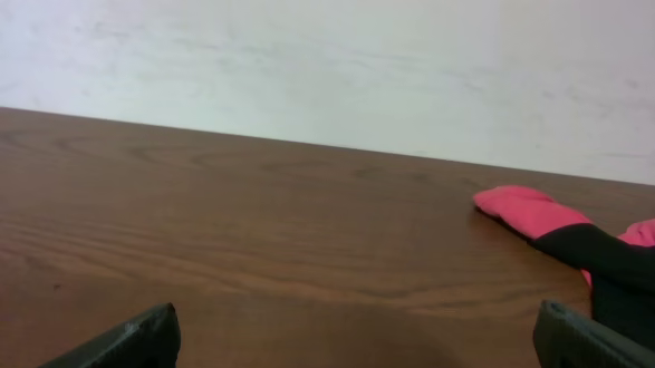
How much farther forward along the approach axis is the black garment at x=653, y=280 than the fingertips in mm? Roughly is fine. Around 223 mm to go.
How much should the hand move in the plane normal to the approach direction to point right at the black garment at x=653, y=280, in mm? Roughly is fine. Go 298 mm to the right and 152 mm down.
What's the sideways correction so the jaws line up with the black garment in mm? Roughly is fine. Approximately 298 mm to the right.
